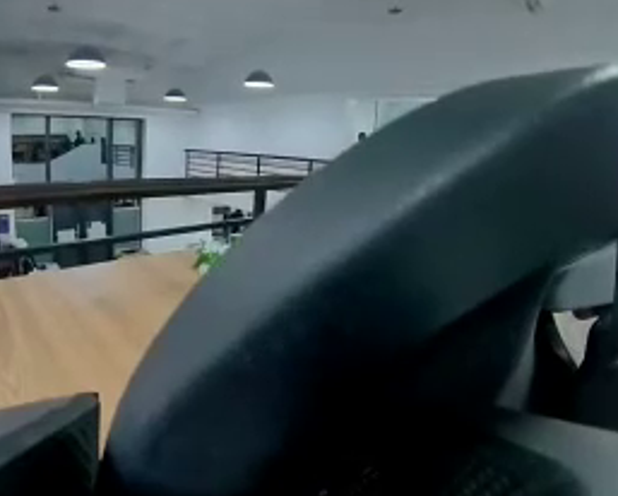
Please compare the spot at pixel column 68, row 278 and the spot at pixel column 200, row 439 and say which is nearer to the camera. Format: JSON
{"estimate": "spot at pixel column 200, row 439"}

Which is nearer in depth, the spot at pixel column 61, row 386 or the spot at pixel column 13, row 294? Format: JSON
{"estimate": "spot at pixel column 61, row 386"}

distance from the spot at pixel column 68, row 278 to the spot at pixel column 200, row 439? (Unit: centimetres) Round it. Format: JSON
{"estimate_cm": 118}

In this picture, how far from the camera is the spot at pixel column 111, row 290? (Unit: centimetres) Round it. Format: JSON
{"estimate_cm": 97}

